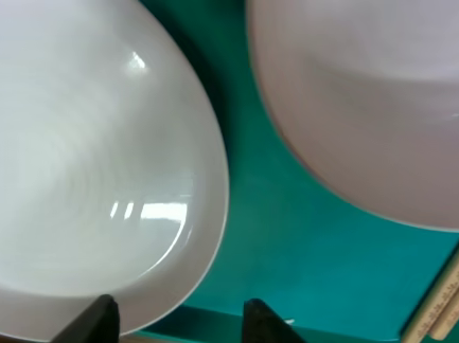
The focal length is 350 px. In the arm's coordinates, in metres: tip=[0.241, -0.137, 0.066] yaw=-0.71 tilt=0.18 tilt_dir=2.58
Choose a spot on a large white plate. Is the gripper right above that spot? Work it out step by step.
Large white plate: at (35, 165)
Where the gripper would land: (204, 209)
Offset right in the image: about -0.079 m
Offset up in the image: about 0.010 m
Image right, in the arm's axes = (cos(yaw), sin(yaw)) = (cos(-0.71), sin(-0.71)) = (0.758, -0.652)
Image up, in the arm's axes = (-sin(yaw), cos(yaw)) = (0.652, 0.758)
Move = offset right * image right + offset up * image up = -0.079 * (0.758, -0.652) + 0.010 * (0.652, 0.758) = (-0.053, 0.059) m
Target = tip + move = (0.241, -0.137) + (-0.053, 0.059) = (0.188, -0.078) m
Distance to move = sqrt((-0.053)^2 + 0.059^2) = 0.079 m
Lined up (within 0.02 m)? 0.079 >= 0.02, so no
